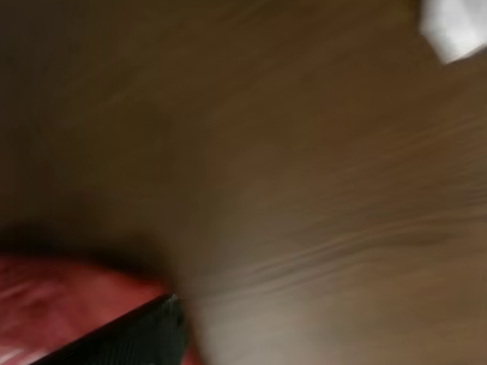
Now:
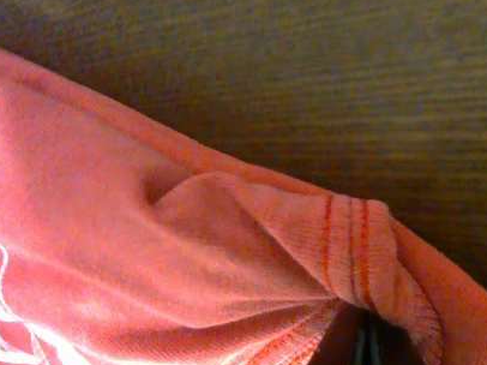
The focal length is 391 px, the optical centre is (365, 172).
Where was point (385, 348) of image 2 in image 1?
on the gripper
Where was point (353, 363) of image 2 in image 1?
on the gripper
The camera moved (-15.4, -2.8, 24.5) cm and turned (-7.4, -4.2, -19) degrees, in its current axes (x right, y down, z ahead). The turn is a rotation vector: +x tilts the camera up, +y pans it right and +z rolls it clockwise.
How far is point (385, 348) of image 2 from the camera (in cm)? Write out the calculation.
In image 1: it moves with the camera, so can't triangulate
Estimated depth ≈ 6.6 cm
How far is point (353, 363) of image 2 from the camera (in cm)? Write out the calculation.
In image 1: it moves with the camera, so can't triangulate
Estimated depth ≈ 6.2 cm
